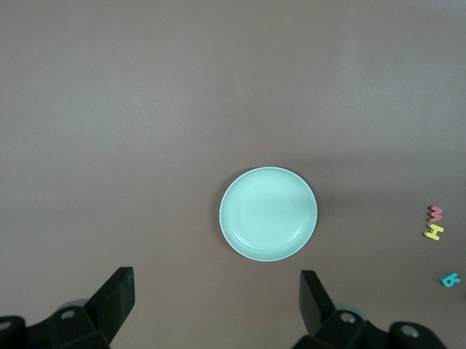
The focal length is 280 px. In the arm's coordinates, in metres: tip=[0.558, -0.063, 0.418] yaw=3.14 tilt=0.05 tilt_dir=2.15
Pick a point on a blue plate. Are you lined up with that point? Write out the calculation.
Blue plate: at (269, 205)
Spot straight below the gripper: (225, 182)
Gap right in the picture: about 0.091 m
Gap up in the picture: about -0.051 m
Picture right, in the arm's axes = (cos(yaw), sin(yaw)) = (cos(3.14), sin(3.14)) = (-1.000, 0.002)
Picture up, in the arm's axes = (-sin(yaw), cos(yaw)) = (-0.002, -1.000)
Move = gap right * picture right + gap up * picture up = 0.091 * (-1.000, 0.002) + (-0.051) * (-0.002, -1.000) = (-0.091, 0.051) m
Goal = tip + move = (0.558, -0.063) + (-0.091, 0.051) = (0.467, -0.012) m
Distance to move = sqrt((-0.091)^2 + 0.051^2) = 0.104 m
Lined up (within 0.02 m)? 0.104 >= 0.02, so no
